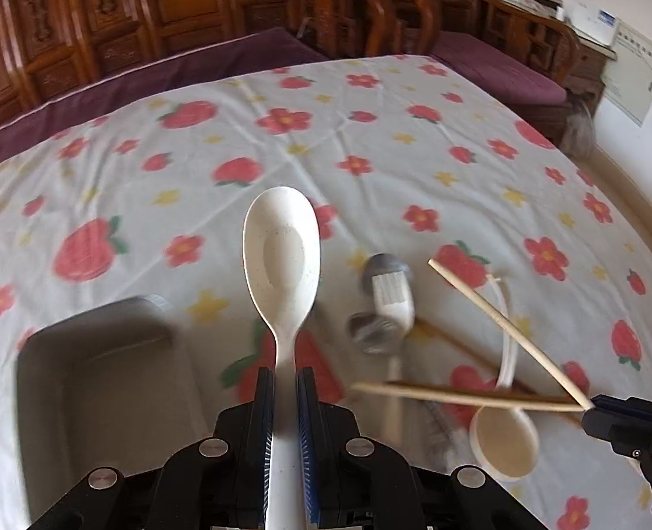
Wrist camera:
I want the one farther from the camera, the white spoon at column 282, row 266 or the grey bin at column 100, row 359.
Answer:
the grey bin
I'm checking: the surface at column 570, row 136 further than 240 centimetres from the camera? Yes or no?
Answer:
no
Quick one: depth of the surface at column 9, row 471? (Unit: centimetres)
Answer:
15.5 centimetres
The surface at column 63, row 380 or the surface at column 51, row 67, which one's closer?
Answer:
the surface at column 63, row 380
Work out how far the surface at column 35, row 60 is from the camera's viewpoint. (Unit: centimetres)
Answer:
70.2 centimetres
Please tell me the depth of the surface at column 106, row 97 as seen from the camera. (Unit: centimetres)
Answer:
73.7 centimetres
